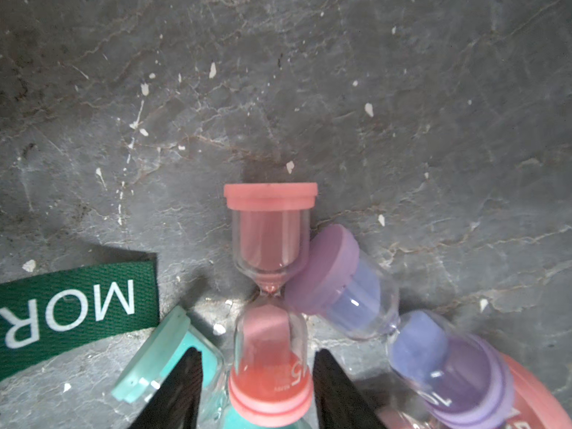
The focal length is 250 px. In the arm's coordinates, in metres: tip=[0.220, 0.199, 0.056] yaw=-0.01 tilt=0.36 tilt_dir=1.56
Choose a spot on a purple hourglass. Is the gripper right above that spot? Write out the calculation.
Purple hourglass: pixel (359, 288)
Where the gripper would land: (264, 303)
Error right in the picture: about 0.043 m
Error up in the picture: about 0.019 m
Picture right, in the arm's axes = (cos(yaw), sin(yaw)) = (cos(-0.01), sin(-0.01)) = (1.000, -0.010)
Picture up, in the arm's axes = (-sin(yaw), cos(yaw)) = (0.010, 1.000)
Move = error right * picture right + error up * picture up = 0.043 * (1.000, -0.010) + 0.019 * (0.010, 1.000) = (0.043, 0.019) m
Goal = tip + move = (0.220, 0.199) + (0.043, 0.019) = (0.263, 0.218) m
Distance to move = sqrt(0.043^2 + 0.019^2) = 0.047 m
Lined up (within 0.02 m)? 0.047 >= 0.02, so no
